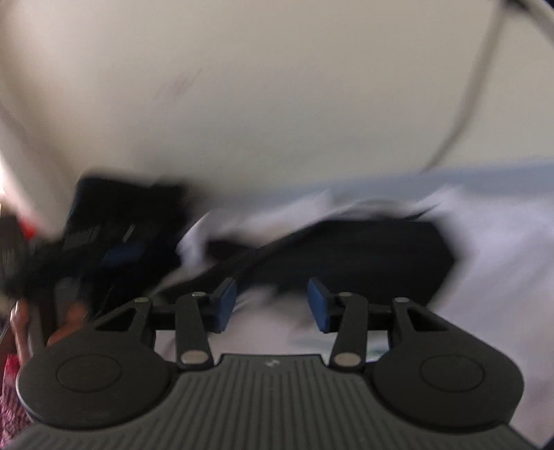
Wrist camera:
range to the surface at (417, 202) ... 34 centimetres
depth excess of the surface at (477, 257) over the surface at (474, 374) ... 18 centimetres
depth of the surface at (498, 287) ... 19 centimetres
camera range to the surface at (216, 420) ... 4 centimetres
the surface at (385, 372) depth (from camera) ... 5 centimetres
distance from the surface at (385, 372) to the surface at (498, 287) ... 24 centimetres
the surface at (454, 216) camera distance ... 29 centimetres
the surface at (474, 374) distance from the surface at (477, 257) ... 25 centimetres
